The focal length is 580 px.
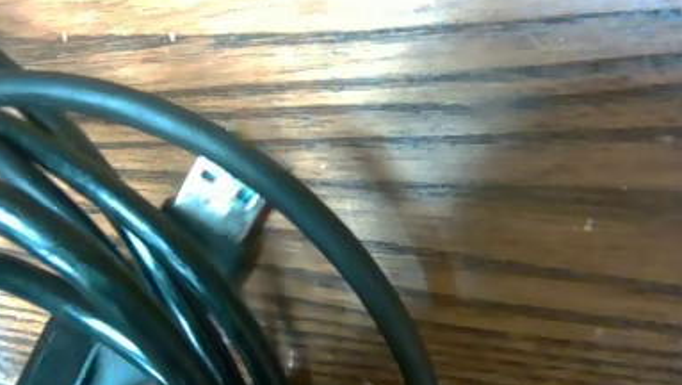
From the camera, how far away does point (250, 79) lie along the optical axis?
0.090m

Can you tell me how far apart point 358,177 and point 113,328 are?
1.59 inches

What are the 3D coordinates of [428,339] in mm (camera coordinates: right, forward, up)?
(13, 84, -22)

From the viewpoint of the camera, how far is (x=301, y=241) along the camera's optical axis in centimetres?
9.0

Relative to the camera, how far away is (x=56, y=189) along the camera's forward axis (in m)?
0.079

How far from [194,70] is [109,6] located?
0.021 metres

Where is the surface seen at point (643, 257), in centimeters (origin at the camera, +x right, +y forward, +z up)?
(3.7, 7.4, -0.8)

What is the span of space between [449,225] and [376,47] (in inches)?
1.05

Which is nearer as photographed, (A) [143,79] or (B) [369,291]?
(B) [369,291]

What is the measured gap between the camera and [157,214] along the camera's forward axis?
0.079 m

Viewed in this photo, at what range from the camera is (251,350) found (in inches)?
3.19

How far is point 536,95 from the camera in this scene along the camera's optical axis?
76 mm

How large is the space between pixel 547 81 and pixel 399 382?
0.047m

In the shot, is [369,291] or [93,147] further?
[93,147]

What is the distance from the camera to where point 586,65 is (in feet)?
0.242

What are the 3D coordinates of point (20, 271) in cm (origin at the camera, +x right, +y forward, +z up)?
(-4.6, 7.8, -1.1)

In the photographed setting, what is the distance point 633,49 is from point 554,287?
0.099 feet

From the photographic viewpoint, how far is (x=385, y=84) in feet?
0.271

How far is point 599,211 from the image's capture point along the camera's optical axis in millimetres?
75

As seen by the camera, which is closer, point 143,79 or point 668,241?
point 668,241
